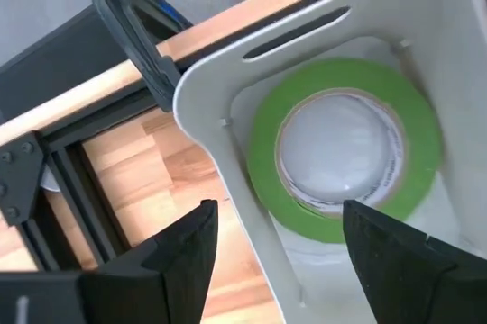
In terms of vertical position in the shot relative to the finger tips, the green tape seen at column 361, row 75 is further up.
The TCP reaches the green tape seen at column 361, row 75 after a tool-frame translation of 5.3 cm to the right, 4.6 cm up and 8.9 cm forward.
